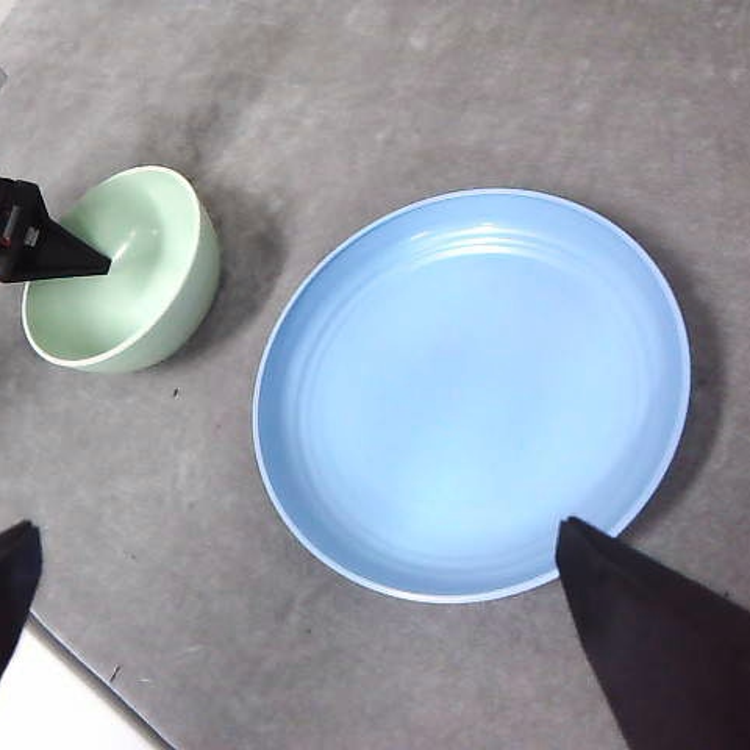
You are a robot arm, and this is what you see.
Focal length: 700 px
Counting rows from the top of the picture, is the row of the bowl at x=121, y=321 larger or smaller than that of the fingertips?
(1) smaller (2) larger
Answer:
(1) smaller
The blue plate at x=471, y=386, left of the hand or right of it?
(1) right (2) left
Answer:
(1) right
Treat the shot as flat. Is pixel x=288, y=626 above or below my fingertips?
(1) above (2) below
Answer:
(2) below
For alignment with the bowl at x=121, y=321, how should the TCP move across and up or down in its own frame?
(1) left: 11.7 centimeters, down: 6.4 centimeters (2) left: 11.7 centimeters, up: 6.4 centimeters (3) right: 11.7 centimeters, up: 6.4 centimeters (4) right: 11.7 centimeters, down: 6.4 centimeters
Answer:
(1) left: 11.7 centimeters, down: 6.4 centimeters
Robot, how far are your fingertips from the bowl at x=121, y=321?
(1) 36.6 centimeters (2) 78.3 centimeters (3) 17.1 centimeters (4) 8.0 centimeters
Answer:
(1) 36.6 centimeters
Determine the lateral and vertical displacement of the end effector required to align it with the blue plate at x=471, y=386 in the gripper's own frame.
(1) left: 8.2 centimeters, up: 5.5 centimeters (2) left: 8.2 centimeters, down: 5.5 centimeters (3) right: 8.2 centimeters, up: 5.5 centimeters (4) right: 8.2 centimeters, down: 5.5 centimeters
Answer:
(4) right: 8.2 centimeters, down: 5.5 centimeters
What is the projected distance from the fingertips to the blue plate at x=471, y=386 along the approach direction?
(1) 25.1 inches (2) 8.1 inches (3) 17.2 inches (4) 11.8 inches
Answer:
(2) 8.1 inches
